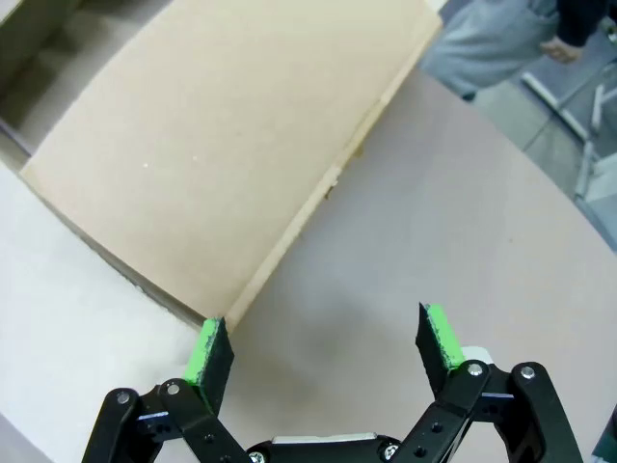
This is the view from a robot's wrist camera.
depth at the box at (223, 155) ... 5.8 inches
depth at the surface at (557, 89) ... 56.4 inches
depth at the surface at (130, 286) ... 5.8 inches
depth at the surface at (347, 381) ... 10.2 inches
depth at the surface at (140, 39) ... 5.1 inches
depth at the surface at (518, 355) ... 11.0 inches
